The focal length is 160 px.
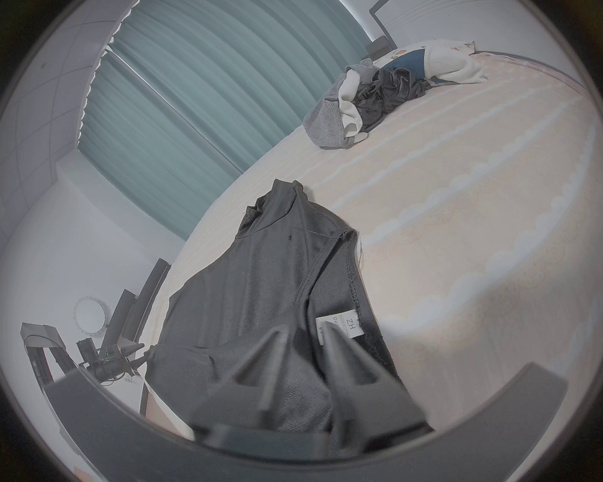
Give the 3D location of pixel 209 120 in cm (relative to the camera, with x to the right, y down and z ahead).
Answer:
(-86.3, -113.6, 118.7)

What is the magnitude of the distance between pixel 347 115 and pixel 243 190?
1.843 ft

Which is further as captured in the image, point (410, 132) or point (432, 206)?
point (410, 132)

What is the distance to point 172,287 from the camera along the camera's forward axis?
0.59 m

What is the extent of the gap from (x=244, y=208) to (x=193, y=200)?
1.85 metres

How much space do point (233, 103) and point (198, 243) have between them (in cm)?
129.9

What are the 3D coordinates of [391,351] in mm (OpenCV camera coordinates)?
(56, 69, 81)

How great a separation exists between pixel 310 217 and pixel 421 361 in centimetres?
17.1

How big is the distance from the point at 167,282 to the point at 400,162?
1.10 meters

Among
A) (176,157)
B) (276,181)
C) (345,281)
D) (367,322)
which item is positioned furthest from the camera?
(176,157)

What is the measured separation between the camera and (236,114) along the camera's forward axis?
3.894 feet

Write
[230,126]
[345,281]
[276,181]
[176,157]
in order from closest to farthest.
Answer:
[345,281] < [276,181] < [230,126] < [176,157]

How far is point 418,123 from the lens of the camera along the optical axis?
189 mm

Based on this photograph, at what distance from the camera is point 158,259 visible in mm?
1859

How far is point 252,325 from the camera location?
0.533ft

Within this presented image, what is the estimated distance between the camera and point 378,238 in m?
0.14

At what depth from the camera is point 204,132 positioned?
4.145 feet

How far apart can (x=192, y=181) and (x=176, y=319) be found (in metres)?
1.84

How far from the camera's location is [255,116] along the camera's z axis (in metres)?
1.21

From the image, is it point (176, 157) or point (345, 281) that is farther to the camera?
point (176, 157)

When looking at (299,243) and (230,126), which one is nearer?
(299,243)

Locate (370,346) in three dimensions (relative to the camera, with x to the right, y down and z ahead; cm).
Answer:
(4.5, 6.9, 9.0)

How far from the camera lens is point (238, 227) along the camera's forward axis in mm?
408
